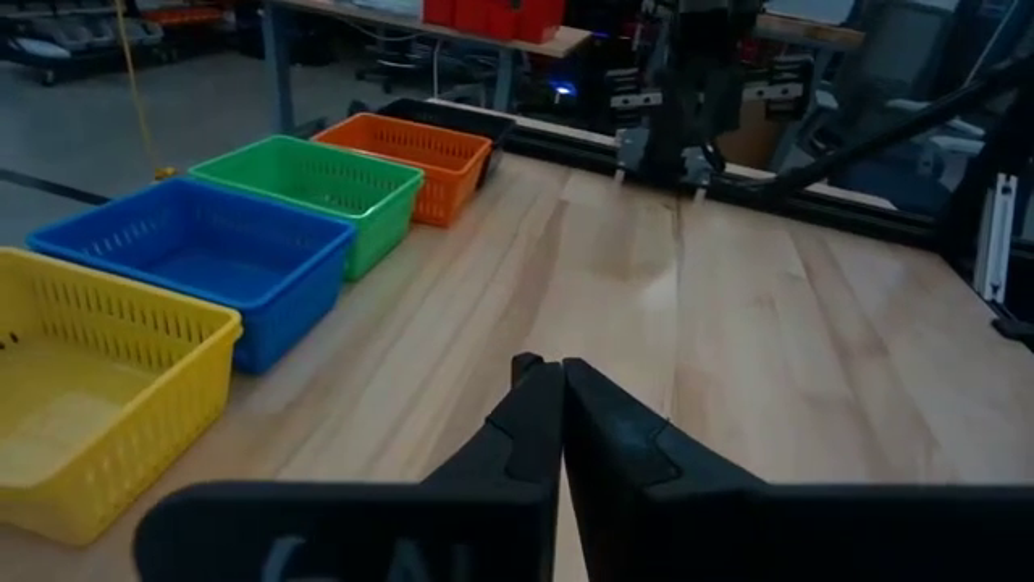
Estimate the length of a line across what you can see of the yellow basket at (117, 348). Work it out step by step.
Actual size ≈ 13.3 cm
Opposite edges: (54, 539), (125, 280)
Apparent size = √((125 − 54)² + (539 − 280)²) = 269 px
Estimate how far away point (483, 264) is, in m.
0.488
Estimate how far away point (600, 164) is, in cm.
73.5
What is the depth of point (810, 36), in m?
1.992
